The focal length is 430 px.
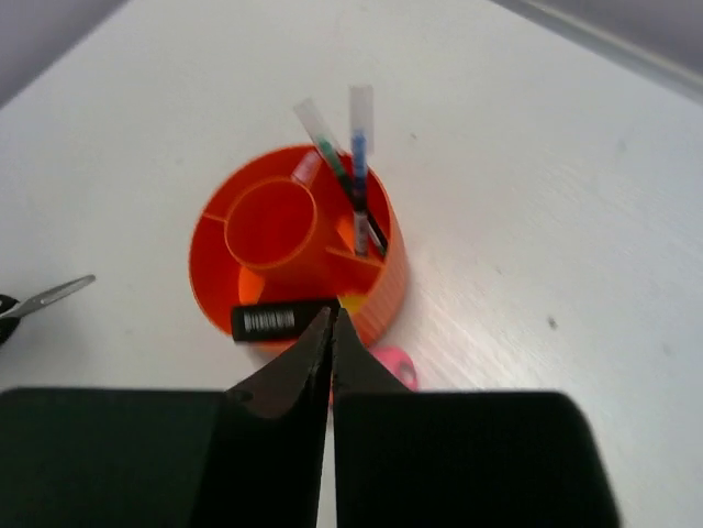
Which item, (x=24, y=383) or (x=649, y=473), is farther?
(x=24, y=383)

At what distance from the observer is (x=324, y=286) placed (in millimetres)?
287

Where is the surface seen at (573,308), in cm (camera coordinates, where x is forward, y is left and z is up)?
(31.1, -16.2, -2.8)

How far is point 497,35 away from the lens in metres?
0.417

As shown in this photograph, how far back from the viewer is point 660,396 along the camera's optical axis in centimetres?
27.8

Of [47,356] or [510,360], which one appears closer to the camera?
[510,360]

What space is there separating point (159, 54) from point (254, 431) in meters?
0.637

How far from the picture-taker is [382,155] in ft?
1.327

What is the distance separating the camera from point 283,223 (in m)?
0.305

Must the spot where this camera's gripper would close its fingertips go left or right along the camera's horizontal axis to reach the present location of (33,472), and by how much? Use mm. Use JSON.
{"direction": "left", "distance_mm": 16}

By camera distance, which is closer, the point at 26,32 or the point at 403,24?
the point at 403,24

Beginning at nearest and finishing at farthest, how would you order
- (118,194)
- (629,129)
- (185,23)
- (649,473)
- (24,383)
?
(649,473) → (629,129) → (24,383) → (118,194) → (185,23)

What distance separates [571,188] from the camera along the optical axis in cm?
34.3

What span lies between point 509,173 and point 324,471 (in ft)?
1.160

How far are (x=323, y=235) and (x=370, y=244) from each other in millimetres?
46

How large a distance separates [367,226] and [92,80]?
0.507 m

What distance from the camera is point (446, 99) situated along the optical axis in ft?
1.336

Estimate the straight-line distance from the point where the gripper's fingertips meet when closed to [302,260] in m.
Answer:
0.113

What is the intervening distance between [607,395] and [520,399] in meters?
0.307

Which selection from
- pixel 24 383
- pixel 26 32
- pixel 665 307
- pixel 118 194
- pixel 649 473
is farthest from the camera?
pixel 26 32

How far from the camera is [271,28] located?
20.14 inches

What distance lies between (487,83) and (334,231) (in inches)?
9.12

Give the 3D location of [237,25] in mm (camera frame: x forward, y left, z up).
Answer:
(531, 142, 304)

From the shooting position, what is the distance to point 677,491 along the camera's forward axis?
0.259m

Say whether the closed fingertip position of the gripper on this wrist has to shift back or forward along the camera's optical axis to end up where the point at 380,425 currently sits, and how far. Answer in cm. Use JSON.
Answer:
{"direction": "back", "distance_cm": 11.7}

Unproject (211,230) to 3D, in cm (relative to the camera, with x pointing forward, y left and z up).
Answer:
(31.7, 10.4, 3.0)

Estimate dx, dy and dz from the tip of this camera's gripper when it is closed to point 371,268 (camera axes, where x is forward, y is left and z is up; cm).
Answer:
(11.8, -1.9, 1.8)
